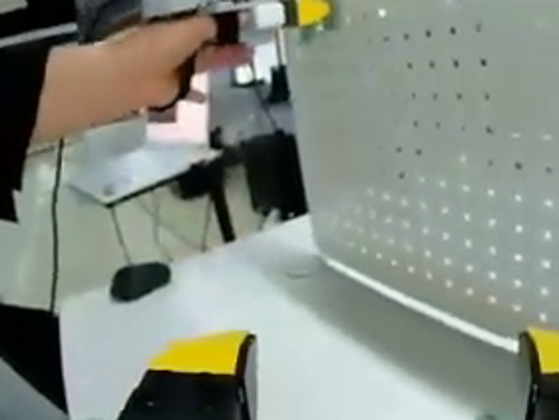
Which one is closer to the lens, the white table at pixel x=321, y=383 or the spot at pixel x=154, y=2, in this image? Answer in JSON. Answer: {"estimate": "spot at pixel x=154, y=2"}
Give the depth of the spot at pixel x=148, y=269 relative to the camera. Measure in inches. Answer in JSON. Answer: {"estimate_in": 23.8}
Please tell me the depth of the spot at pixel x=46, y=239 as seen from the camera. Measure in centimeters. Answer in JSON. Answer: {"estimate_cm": 327.7}
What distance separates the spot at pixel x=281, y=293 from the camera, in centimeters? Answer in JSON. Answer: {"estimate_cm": 53.0}
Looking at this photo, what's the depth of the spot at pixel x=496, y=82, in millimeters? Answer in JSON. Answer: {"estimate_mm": 261}
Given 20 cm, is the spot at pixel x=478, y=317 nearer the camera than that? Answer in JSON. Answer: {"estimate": false}
